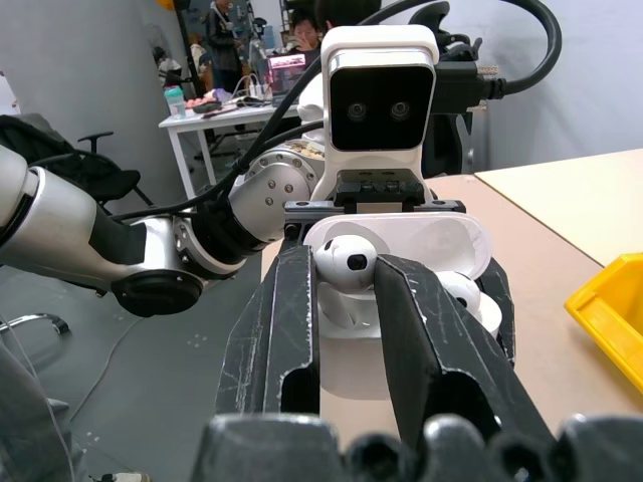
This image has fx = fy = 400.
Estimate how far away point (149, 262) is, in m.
0.287
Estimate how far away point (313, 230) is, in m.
0.123
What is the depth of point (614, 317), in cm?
30.8
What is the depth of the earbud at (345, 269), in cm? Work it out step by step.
Actual size ≈ 1.5 cm
Opposite edges: (345, 235), (345, 292)
Size in pixels = 292 − 235 = 57 px
Distance = focal length × actual size ÷ size in pixels = 400 × 1.5 ÷ 57 = 10.5 cm
